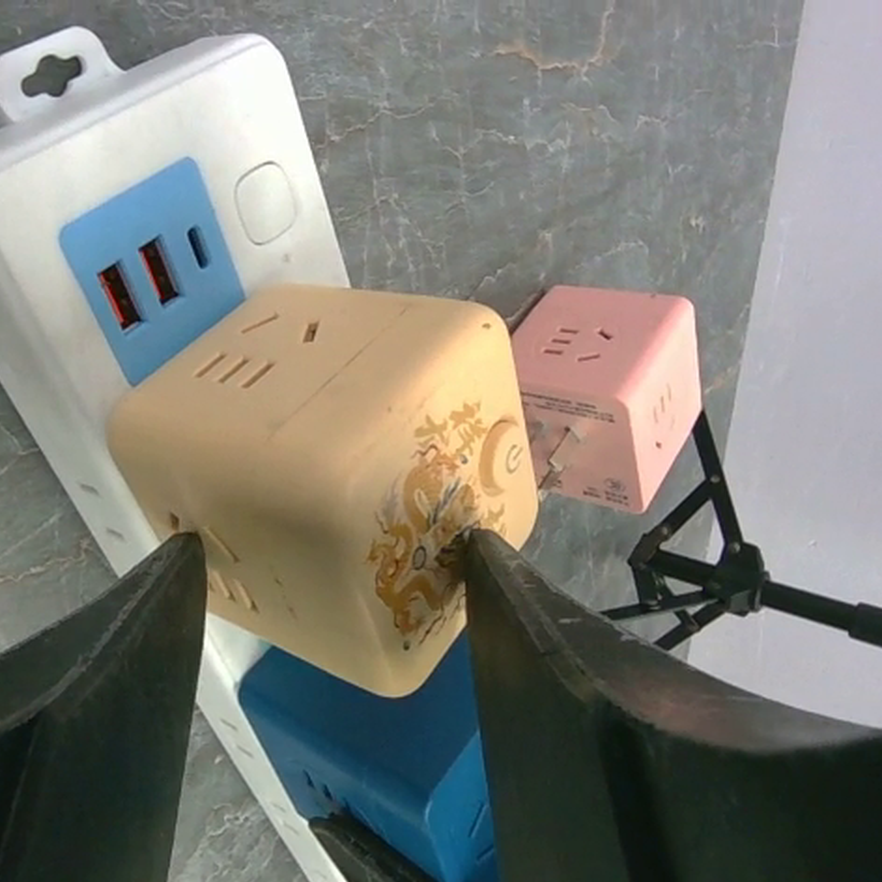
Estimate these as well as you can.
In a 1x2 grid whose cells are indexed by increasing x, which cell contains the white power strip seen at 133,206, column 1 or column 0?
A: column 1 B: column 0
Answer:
B
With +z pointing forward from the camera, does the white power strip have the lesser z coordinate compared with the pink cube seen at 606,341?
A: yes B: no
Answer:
A
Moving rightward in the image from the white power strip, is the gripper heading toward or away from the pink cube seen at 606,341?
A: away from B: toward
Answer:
B
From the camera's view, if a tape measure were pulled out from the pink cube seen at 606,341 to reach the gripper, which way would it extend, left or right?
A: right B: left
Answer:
B
